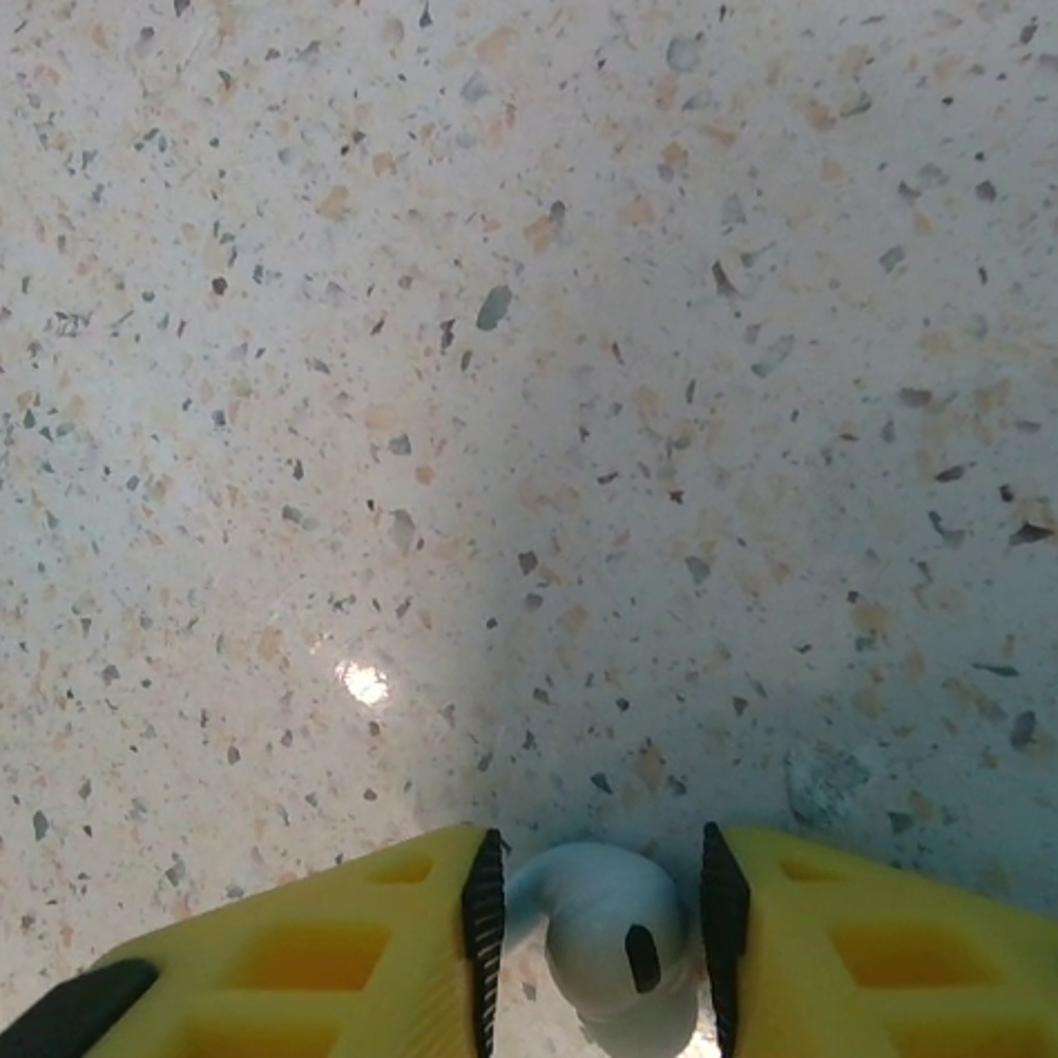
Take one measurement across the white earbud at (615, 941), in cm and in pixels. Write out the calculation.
Actual span: about 2.4 cm
Edge pixels: (536, 858), (693, 1024)
Span in the image = sqrt((693 - 536)^2 + (1024 - 858)^2) = 228 px
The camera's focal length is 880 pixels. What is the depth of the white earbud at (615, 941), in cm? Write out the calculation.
Depth = focal length * actual span / span in the image = 880 * 2.4 / 228 = 9.3 cm
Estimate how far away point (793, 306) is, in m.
0.089
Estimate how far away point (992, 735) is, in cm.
8.4
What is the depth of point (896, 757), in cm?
8.7
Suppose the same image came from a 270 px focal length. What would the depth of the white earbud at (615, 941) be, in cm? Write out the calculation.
Depth = focal length * actual span / span in the image = 270 * 2.4 / 228 = 2.8 cm
